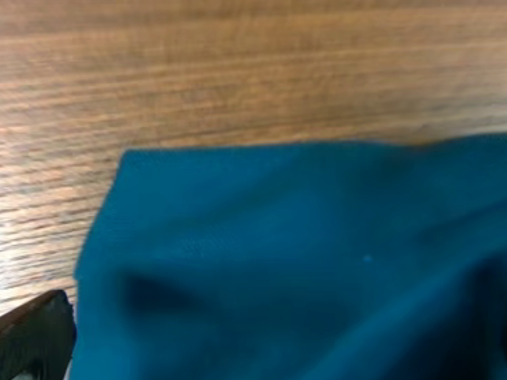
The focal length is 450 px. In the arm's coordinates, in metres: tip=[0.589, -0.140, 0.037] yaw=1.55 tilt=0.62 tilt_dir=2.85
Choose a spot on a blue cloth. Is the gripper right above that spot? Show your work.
Blue cloth: pixel (301, 271)
Where the gripper would land: (262, 282)
Error right in the image ≈ 0.012 m
Error up in the image ≈ 0.003 m
Image right, in the arm's axes = (cos(yaw), sin(yaw)) = (cos(1.55), sin(1.55)) = (0.021, 1.000)
Image up, in the arm's axes = (-sin(yaw), cos(yaw)) = (-1.000, 0.021)
Move = error right · image right + error up · image up = 0.012 · (0.021, 1.000) + 0.003 · (-1.000, 0.021) = (-0.003, 0.012) m
Target = tip + move = (0.589, -0.140) + (-0.003, 0.012) = (0.586, -0.128) m
Distance to move = √((-0.003)² + 0.012²) = 0.012 m
Lined up (within 0.02 m)? 0.012 < 0.02, so yes
